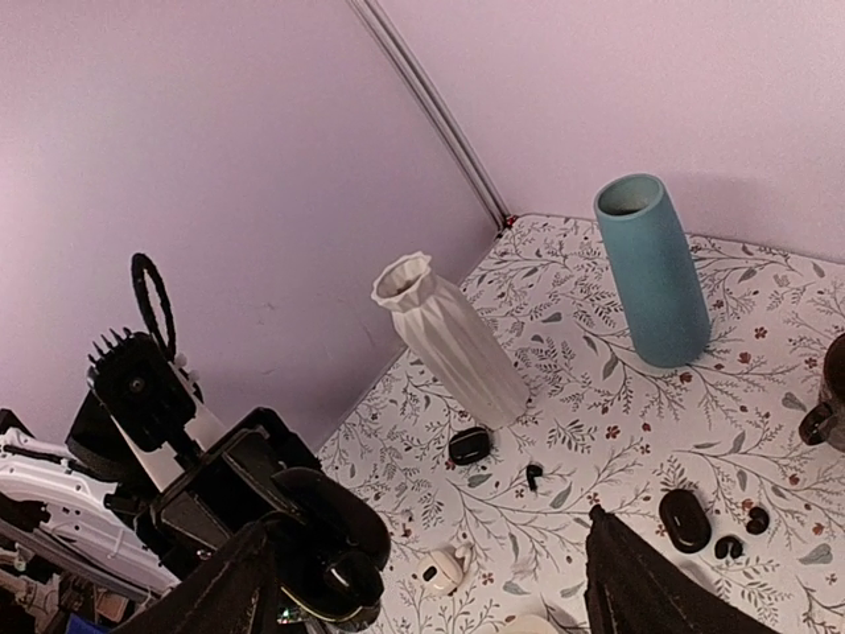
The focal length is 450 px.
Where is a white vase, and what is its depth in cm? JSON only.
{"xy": [436, 320], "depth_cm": 43.7}
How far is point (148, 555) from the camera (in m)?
0.40
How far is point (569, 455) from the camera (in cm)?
47.2
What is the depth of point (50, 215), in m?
0.46
